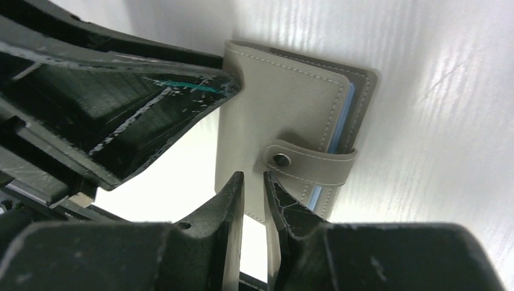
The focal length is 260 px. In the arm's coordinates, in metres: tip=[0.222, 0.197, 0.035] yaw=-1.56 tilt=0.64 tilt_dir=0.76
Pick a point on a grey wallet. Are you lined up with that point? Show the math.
Grey wallet: pixel (291, 117)
Where the gripper would land if lowered straight down: (260, 168)
Offset right in the image ≈ 0.018 m
Offset up in the image ≈ 0.035 m
Image right, in the arm's axes = (cos(yaw), sin(yaw)) = (cos(-1.56), sin(-1.56)) = (0.011, -1.000)
Image up, in the arm's axes = (-sin(yaw), cos(yaw)) = (1.000, 0.011)
Move = offset right · image right + offset up · image up = 0.018 · (0.011, -1.000) + 0.035 · (1.000, 0.011) = (0.035, -0.018) m
Goal = tip + move = (0.222, 0.197) + (0.035, -0.018) = (0.257, 0.179) m
Length of the move = √(0.035² + (-0.018)²) = 0.039 m
Lined up (within 0.02 m)? 0.039 ≥ 0.02, so no
